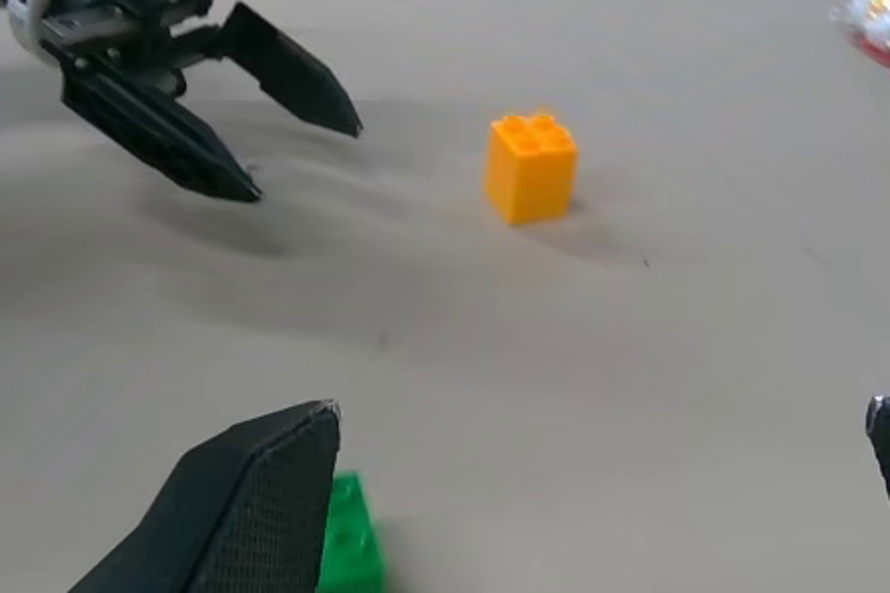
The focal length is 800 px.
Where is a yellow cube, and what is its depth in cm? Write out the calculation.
Position in the image: (532, 159)
Endpoints: (532, 117), (532, 221)
Apparent span = 221 - 117 = 104 px
True span ≈ 4.7 cm
Depth = focal length · true span / apparent span = 800 · 4.7 / 104 = 36.2 cm
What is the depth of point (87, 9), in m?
0.29
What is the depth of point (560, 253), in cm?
35.8
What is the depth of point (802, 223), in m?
0.41
